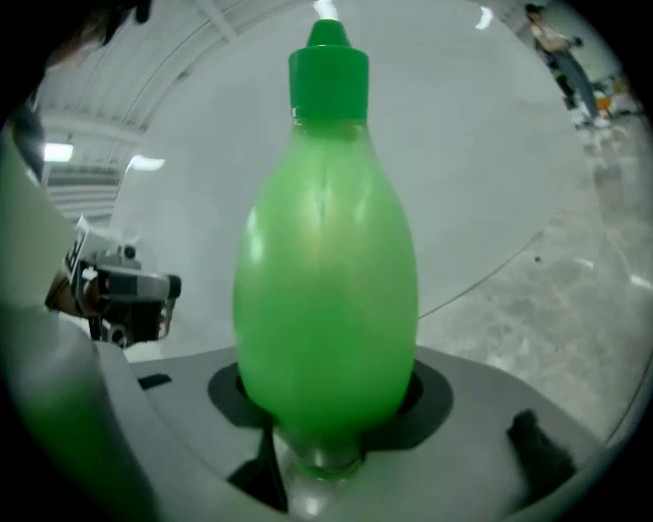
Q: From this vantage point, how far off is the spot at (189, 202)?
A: 28.8 cm.
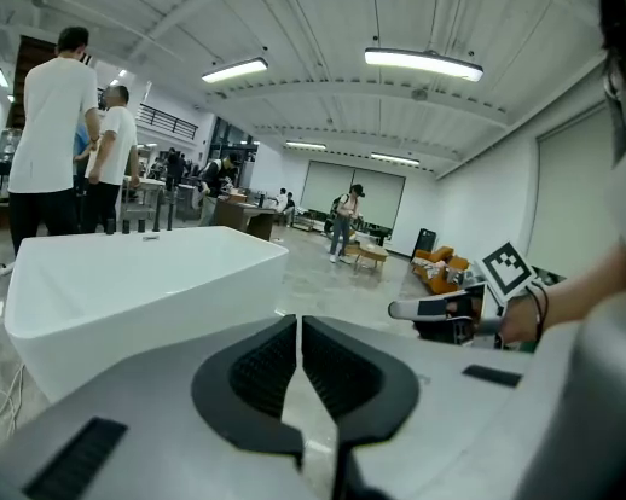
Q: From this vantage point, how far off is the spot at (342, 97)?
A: 254.7 cm.
